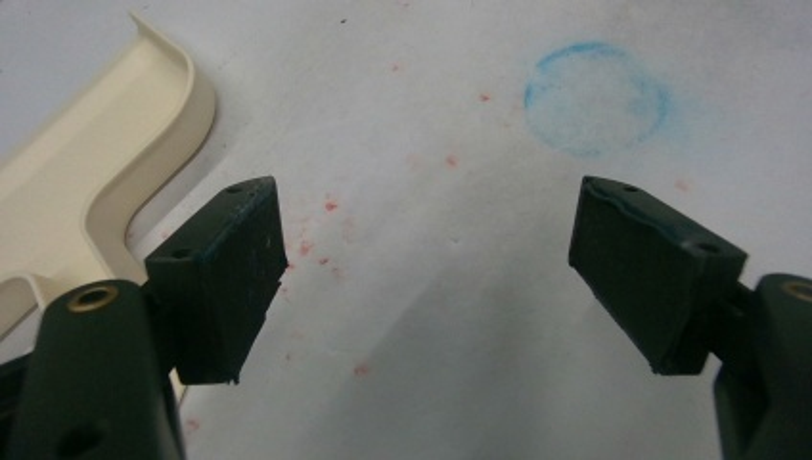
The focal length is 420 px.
1. Before I do anything, I need to know how wide the faint blue chalk circle seen at 596,98 is.
A: 94mm
B: 43mm
C: 20mm
D: 9mm
B
2. Looking at this photo, what's the depth of the faint blue chalk circle seen at 596,98?
A: 271mm
B: 141mm
B
